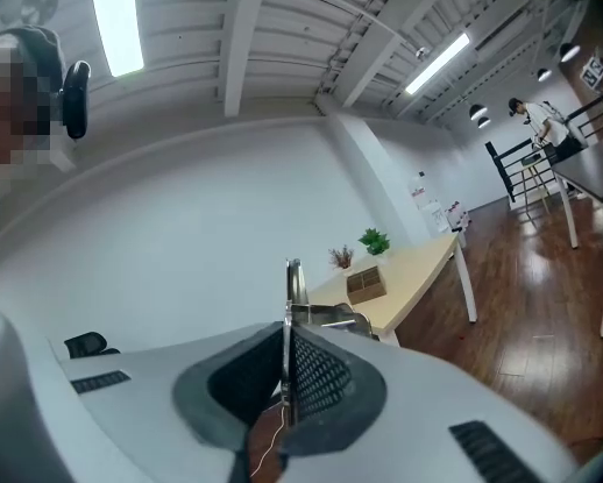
<question>Find the depth of pixel (413, 129).</question>
<answer>3.24 meters</answer>
<question>Which is the more faraway one, pixel (285, 163) or pixel (397, 332)?</question>
<answer>pixel (285, 163)</answer>
<question>Give the depth of pixel (241, 89) relative to the camera.</question>
<answer>1.20 meters</answer>
<question>Which is at less depth: pixel (261, 307) or pixel (309, 199)?</question>
<answer>pixel (261, 307)</answer>
